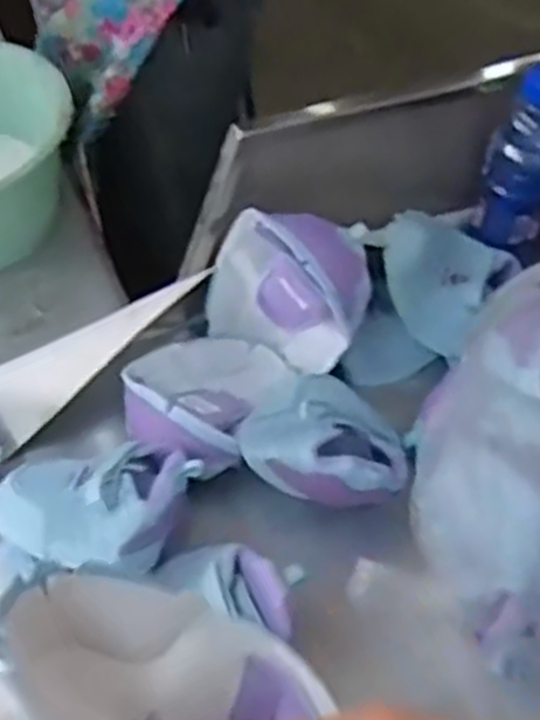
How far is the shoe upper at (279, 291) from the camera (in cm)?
81.1
